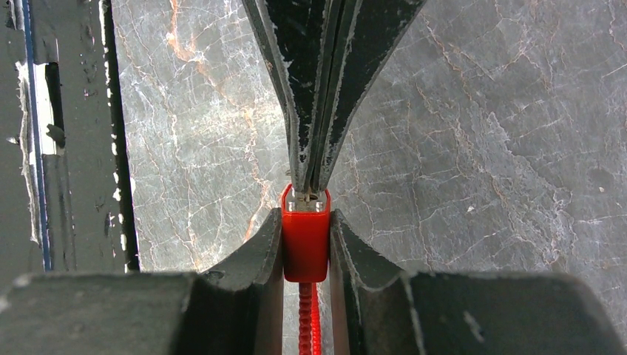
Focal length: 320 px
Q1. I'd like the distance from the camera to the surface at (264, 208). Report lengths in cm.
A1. 21.2 cm

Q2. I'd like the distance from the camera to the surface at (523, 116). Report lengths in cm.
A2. 19.5 cm

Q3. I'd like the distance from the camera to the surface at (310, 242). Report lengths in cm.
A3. 10.1 cm

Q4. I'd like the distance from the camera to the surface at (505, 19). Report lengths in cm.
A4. 20.0 cm

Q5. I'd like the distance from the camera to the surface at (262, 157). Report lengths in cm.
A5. 21.4 cm

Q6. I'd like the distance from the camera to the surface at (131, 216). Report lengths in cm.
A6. 22.4 cm

